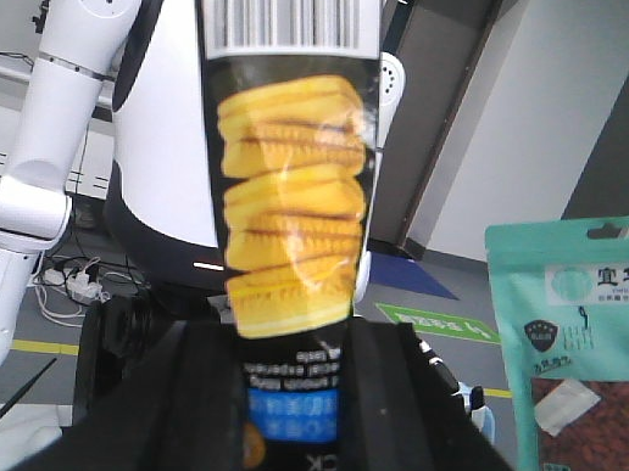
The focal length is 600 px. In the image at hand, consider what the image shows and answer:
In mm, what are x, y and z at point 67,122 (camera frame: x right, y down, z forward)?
(-300, -138, 726)

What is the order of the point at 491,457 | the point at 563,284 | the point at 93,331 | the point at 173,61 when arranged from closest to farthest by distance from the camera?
the point at 491,457 → the point at 563,284 → the point at 173,61 → the point at 93,331

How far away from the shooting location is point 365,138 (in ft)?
0.300

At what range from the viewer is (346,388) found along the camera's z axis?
9.1 centimetres

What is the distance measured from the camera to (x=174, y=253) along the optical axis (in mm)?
755

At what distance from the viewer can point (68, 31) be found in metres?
0.694

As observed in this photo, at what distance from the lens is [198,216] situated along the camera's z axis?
2.463ft

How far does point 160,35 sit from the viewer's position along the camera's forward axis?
71.2 centimetres

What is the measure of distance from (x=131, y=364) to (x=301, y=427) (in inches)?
33.25

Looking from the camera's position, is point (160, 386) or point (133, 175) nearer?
point (160, 386)

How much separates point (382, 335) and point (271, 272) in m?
0.024

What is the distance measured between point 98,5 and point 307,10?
2.296 feet

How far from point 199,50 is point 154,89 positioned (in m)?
0.667

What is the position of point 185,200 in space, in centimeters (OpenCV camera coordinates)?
(-15.9, -4.4, 74.2)

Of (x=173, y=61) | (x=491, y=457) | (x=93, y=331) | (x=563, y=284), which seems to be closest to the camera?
(x=491, y=457)

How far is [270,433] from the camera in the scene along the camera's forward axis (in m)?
0.095

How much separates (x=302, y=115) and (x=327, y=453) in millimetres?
52

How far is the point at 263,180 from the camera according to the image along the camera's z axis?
87 millimetres

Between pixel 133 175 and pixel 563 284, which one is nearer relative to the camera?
pixel 563 284

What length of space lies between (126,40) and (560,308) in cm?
65.3

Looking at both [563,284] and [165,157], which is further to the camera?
[165,157]

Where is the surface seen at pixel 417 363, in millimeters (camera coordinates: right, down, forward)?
(16, 20, 97)

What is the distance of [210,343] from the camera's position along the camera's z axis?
96 mm
